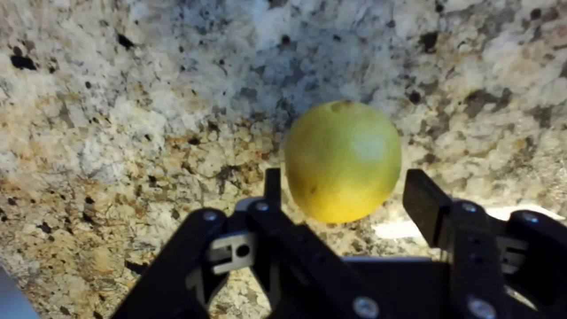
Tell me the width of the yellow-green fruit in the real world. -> about 0.052 m
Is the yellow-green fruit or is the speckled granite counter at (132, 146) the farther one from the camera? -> the speckled granite counter
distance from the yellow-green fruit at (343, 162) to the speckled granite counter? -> about 0.153 m
